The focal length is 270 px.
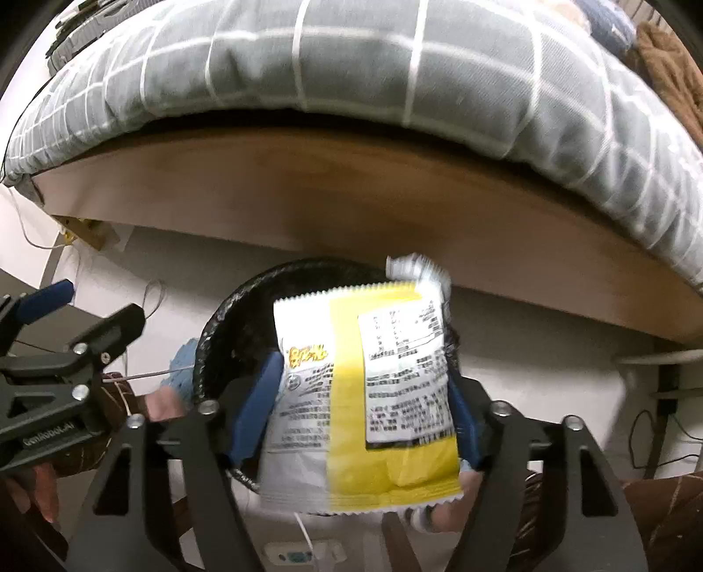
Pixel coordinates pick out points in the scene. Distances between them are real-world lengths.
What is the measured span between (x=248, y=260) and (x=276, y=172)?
0.43m

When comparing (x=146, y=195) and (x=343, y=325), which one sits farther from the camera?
(x=146, y=195)

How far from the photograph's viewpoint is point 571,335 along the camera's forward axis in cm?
51.5

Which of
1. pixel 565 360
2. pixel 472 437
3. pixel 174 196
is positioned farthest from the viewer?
pixel 565 360

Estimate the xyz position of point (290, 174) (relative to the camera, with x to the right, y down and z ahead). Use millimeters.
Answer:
(-47, -79, 175)

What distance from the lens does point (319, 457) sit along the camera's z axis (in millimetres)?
78

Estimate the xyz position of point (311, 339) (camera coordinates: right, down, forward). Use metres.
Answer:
(-0.020, 0.022, 0.113)

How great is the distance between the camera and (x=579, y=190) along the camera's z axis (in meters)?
0.10

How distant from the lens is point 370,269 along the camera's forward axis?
11.20 inches

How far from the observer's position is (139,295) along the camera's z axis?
0.53m

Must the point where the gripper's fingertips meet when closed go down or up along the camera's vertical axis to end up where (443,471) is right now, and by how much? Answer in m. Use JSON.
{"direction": "down", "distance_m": 0.022}

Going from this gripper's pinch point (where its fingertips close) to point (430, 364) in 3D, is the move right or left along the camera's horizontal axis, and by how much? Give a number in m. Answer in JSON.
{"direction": "right", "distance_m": 0.027}

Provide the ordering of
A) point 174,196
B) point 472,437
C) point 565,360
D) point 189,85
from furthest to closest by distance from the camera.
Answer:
point 565,360 → point 174,196 → point 189,85 → point 472,437

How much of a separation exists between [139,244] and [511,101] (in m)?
0.85

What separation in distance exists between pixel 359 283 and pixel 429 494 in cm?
24.3

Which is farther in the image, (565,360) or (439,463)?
(565,360)

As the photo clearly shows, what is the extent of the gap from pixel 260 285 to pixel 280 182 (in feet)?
0.44

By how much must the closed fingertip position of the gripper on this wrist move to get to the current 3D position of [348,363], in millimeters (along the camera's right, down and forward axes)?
(-5, -7, -26)

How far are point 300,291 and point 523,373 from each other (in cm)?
50.0

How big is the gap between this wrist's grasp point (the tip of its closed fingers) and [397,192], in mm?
111

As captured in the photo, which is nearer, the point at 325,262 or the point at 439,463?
the point at 439,463

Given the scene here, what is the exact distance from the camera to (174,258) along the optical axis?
0.56 m

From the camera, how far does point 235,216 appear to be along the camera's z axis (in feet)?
0.81

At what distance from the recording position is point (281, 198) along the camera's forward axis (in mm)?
204

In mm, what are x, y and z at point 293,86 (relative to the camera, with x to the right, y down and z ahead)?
(-28, -87, 92)

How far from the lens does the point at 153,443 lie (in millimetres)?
55

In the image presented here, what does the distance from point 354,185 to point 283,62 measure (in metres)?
0.10
